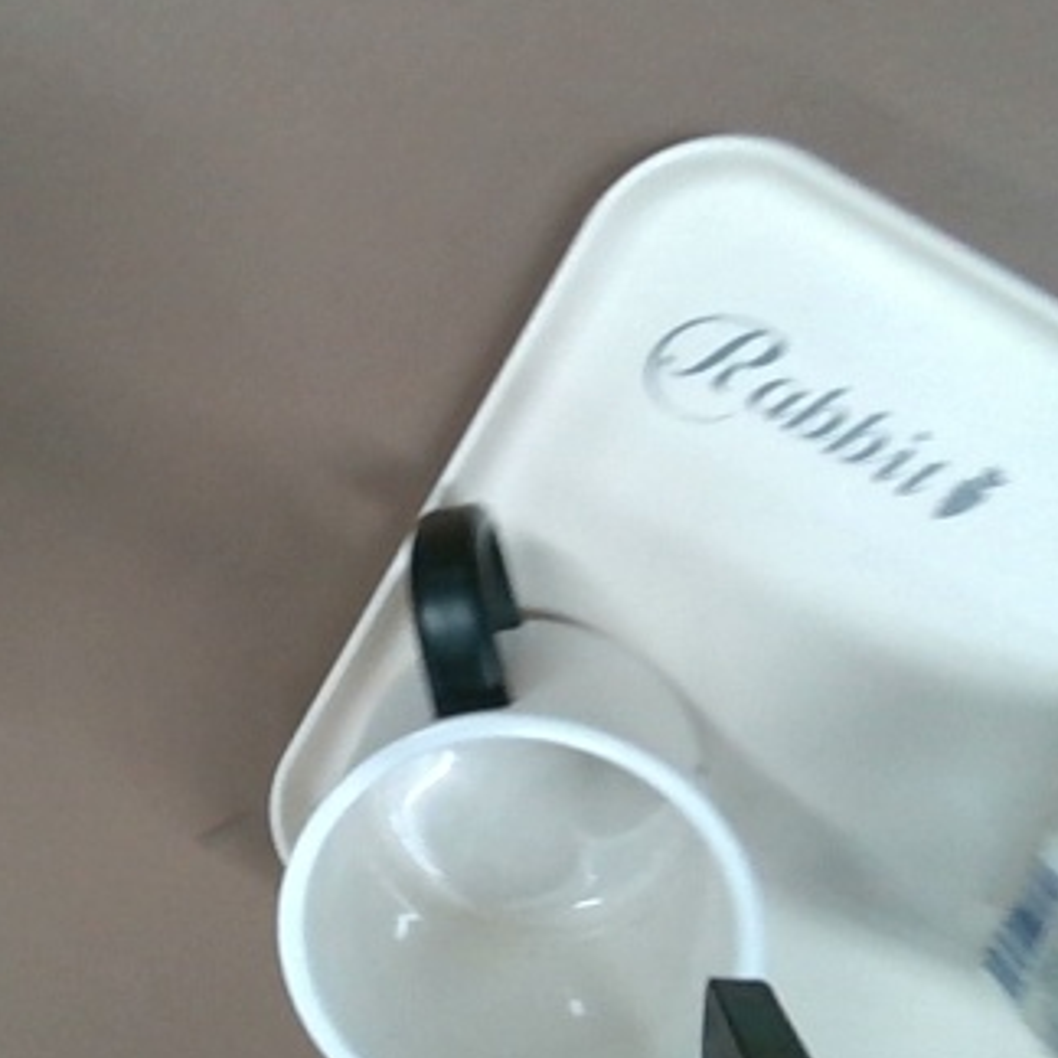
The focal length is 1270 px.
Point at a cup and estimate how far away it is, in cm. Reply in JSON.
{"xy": [517, 896], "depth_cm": 34.0}
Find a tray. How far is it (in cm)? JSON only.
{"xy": [925, 530], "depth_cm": 30.6}
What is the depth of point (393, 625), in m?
0.32
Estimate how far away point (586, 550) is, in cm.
31.6
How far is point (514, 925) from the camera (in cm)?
34.1
